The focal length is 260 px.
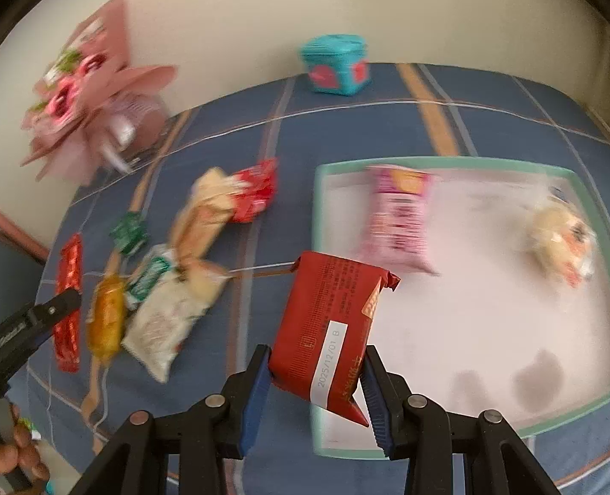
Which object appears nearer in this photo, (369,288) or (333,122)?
(369,288)

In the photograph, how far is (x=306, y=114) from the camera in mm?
324

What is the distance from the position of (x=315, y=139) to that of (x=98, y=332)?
326 mm

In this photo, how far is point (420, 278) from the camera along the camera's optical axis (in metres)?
0.187

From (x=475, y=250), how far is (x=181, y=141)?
0.449m

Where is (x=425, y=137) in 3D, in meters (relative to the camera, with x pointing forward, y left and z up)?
(0.256, -0.133, 0.128)

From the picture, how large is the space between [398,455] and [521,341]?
0.165m

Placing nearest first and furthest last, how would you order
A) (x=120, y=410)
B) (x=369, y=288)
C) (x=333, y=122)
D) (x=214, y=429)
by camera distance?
(x=214, y=429) → (x=369, y=288) → (x=120, y=410) → (x=333, y=122)

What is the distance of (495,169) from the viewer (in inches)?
7.76

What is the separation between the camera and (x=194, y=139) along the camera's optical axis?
37.7cm

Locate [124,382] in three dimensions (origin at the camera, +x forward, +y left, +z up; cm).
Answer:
(20.8, 20.1, -13.9)

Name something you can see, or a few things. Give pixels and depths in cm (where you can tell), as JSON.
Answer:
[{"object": "beige-and-red packet", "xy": [227, 199], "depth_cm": 21.1}, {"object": "white packet", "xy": [171, 315], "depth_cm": 19.4}, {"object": "teal-rimmed white tray", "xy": [320, 204], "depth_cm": 20.9}, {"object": "pink packet", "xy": [399, 217], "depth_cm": 17.6}, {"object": "dark red snack pack", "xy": [329, 322], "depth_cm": 10.5}, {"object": "pale wrapped snack", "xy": [563, 241]}]

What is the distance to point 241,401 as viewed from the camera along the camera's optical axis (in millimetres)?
71

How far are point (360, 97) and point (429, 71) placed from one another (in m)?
0.165

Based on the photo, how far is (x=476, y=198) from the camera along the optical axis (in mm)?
206

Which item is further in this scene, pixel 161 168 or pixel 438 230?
pixel 161 168

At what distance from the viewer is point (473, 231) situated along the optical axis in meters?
0.193

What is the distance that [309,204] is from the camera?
249 millimetres
